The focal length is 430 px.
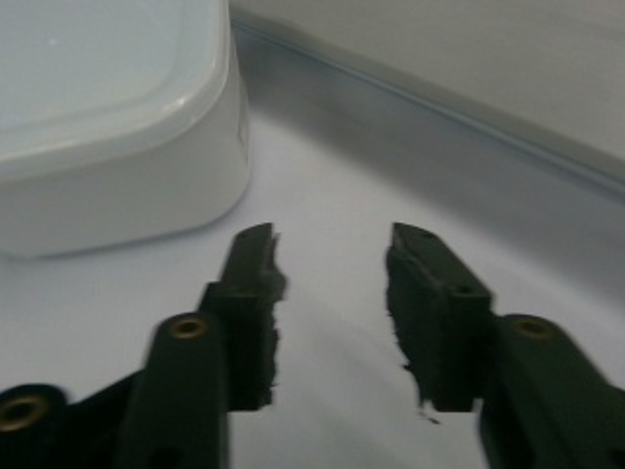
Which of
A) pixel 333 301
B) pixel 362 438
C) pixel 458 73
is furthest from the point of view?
pixel 458 73

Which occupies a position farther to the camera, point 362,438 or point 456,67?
point 456,67

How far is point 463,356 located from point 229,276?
0.05m

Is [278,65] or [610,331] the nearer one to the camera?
[610,331]

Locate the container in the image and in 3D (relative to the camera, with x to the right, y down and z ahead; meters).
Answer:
(59,118), at (-0.079, -0.036, 0.128)

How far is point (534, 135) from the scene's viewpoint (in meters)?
0.17

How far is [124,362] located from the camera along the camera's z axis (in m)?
0.15

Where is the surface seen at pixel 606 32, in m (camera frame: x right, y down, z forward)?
(0.127, -0.088, 0.187)

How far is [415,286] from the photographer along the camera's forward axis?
86 mm

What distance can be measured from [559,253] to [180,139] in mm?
137

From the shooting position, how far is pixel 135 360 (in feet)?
0.50

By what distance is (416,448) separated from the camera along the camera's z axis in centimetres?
12.8

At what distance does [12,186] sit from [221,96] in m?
0.07

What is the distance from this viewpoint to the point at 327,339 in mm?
148

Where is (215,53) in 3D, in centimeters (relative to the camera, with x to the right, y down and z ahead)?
(-3.1, -5.7, 13.3)

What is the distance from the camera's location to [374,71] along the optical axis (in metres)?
0.20

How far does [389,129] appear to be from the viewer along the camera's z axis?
0.639 ft

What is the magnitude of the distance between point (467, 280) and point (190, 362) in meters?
0.05
